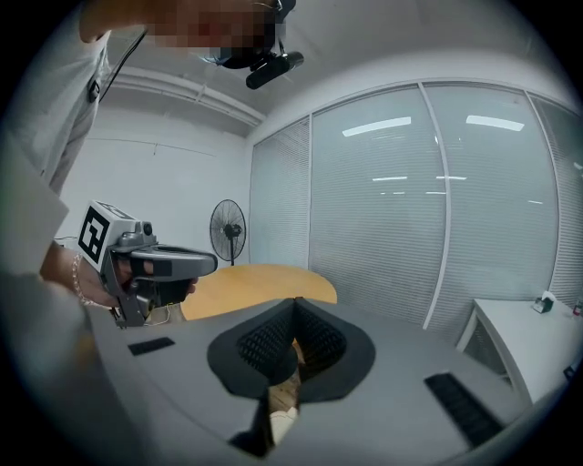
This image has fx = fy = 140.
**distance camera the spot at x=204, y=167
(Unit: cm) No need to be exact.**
164 cm

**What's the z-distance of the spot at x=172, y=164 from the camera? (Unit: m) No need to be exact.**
1.33 m

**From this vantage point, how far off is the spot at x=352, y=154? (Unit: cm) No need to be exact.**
102 cm

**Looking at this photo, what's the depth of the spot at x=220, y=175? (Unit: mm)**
1816 mm

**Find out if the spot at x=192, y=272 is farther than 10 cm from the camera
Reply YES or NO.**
YES

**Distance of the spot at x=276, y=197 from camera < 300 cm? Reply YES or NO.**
YES

